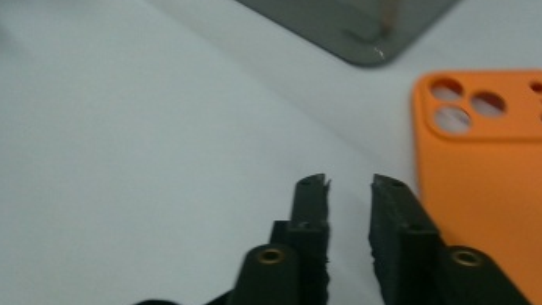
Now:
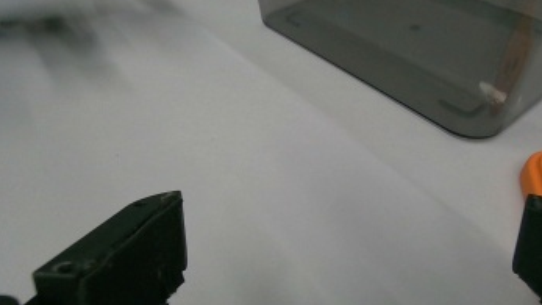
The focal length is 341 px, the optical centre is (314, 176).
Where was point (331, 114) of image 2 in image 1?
[237, 58]
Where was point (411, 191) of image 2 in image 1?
[311, 126]
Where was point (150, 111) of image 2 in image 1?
[54, 76]
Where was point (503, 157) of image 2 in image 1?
[397, 82]
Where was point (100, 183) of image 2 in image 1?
[14, 157]
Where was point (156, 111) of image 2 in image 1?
[61, 75]
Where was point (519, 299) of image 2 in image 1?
hidden
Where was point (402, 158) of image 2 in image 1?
[303, 95]
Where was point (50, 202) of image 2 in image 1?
out of view
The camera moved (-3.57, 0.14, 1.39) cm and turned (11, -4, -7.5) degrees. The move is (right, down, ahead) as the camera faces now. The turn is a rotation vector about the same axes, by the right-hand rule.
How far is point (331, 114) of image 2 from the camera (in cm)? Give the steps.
Match in image 1: (237, 58)
Lens distortion: small
Without the rotation = (237, 58) rotated by (-11, 4, 7.5) degrees = (276, 121)
Shift in x = 276 - 331 = -55 px
Pixels from centre = 276 - 314 = -38 px
Depth = (focal length * move right - pixels from centre * move ahead) / shift = (341 * (-3.57) - (-38) * 1.39) / (-55) = (-1217.37 - (-52.82)) / (-55) = -1164.55 / (-55) = 21.2 cm
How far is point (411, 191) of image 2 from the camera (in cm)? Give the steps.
Match in image 1: (311, 126)
Lens distortion: small
Without the rotation = (311, 126) rotated by (-11, 4, 7.5) degrees = (337, 193)
Shift in x = 337 - 411 = -74 px
Pixels from centre = 337 - 314 = 23 px
Depth = (focal length * move right - pixels from centre * move ahead) / shift = (341 * (-3.57) - 23 * 1.39) / (-74) = (-1217.37 - 31.97) / (-74) = -1249.34 / (-74) = 16.9 cm
